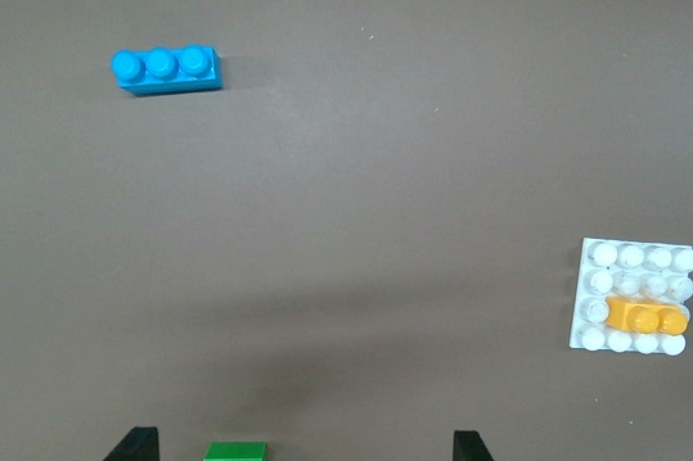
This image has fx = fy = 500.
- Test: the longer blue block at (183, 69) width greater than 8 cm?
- no
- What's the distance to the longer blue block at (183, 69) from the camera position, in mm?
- 476 mm
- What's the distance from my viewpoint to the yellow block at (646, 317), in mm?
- 511 mm
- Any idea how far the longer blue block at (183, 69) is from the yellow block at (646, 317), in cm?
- 52.8 cm
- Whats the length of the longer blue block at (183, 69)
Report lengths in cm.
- 9.7 cm
